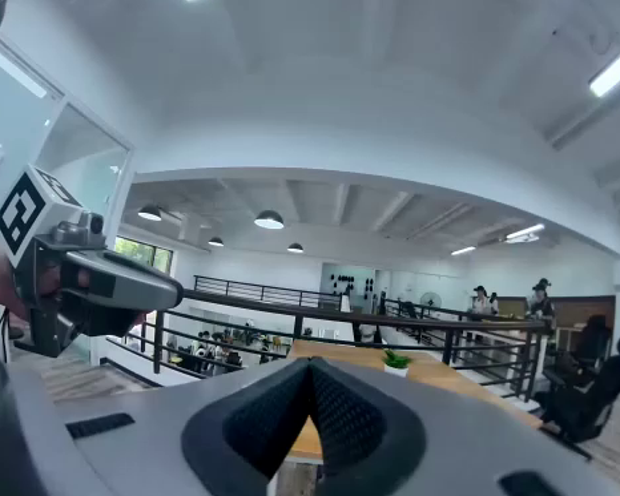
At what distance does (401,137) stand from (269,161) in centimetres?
122.7

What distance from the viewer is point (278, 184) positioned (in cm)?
461.6

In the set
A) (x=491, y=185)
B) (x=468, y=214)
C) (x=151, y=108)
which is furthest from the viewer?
(x=468, y=214)

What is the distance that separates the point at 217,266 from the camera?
273.62 inches

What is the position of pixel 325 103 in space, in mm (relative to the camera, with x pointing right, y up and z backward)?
(148, 1434, -1767)

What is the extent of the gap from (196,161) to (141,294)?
210.1 centimetres

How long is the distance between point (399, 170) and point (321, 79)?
4.299 ft

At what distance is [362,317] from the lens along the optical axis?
4.761ft

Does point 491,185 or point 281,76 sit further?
point 281,76

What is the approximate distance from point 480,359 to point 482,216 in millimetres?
3454

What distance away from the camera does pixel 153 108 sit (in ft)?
6.09

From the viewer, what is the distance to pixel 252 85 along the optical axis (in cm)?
185.5

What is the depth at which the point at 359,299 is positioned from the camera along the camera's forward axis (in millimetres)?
6808

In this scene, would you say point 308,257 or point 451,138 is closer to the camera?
point 451,138

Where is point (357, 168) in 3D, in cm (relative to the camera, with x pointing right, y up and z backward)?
(39.5, 67.6, -162.5)

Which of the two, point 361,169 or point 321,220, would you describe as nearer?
point 361,169

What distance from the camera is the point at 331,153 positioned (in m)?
1.67

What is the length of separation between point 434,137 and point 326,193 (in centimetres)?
329.2

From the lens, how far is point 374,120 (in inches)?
67.54

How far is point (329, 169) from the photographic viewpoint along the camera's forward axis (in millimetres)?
1635

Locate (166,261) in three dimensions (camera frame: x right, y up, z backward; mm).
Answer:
(-5025, -405, -6206)

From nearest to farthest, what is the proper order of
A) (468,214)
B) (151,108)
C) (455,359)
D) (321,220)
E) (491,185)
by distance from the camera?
(491,185), (151,108), (455,359), (468,214), (321,220)

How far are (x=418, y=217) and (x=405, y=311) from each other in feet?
8.97
